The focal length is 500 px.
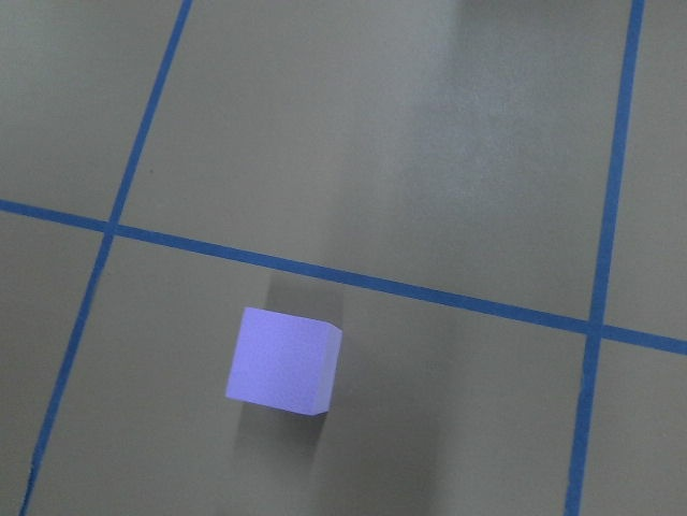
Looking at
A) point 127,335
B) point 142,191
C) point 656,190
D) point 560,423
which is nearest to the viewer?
point 560,423

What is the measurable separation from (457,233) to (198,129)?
0.815ft

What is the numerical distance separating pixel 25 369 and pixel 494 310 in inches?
15.39

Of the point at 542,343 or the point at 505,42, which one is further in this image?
the point at 505,42

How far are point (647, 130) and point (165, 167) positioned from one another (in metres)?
0.405

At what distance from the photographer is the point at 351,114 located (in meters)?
0.431

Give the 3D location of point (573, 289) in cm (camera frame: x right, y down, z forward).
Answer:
(17.3, 2.5, 37.3)

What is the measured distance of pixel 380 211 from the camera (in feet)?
1.338

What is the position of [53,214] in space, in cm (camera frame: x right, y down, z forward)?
(-26.3, -3.8, 44.8)

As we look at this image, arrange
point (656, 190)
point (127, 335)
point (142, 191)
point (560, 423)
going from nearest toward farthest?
point (560, 423)
point (656, 190)
point (127, 335)
point (142, 191)

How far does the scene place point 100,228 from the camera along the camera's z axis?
439 mm

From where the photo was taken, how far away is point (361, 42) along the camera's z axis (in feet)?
1.460

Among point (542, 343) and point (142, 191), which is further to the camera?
point (142, 191)

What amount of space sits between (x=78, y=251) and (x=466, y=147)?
1.138 ft

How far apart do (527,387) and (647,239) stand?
0.145 meters

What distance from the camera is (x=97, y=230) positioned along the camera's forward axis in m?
0.439

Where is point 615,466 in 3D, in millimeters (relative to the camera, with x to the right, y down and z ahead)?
(189, 146, 343)

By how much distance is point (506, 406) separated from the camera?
0.362 meters

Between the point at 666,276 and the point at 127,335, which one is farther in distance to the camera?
the point at 127,335

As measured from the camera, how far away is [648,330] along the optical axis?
0.360 metres

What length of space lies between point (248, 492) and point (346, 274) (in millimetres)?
181

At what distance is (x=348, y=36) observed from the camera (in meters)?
0.448

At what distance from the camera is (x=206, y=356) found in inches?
15.75
